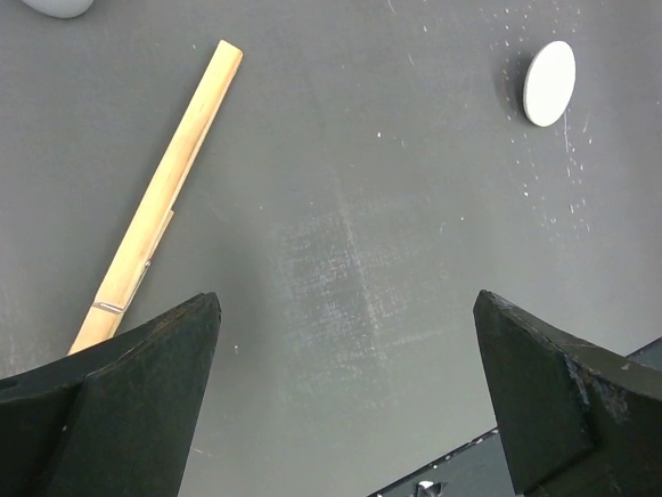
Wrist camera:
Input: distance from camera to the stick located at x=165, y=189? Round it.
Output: Somewhere near 0.20 metres.
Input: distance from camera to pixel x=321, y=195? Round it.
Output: Somewhere near 0.24 metres.
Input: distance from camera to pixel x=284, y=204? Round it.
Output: Somewhere near 0.24 metres.
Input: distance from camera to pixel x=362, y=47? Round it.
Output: Somewhere near 0.26 metres.
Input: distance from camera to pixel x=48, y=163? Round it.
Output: Somewhere near 0.20 metres.
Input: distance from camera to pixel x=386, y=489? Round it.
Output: Somewhere near 0.25 metres.
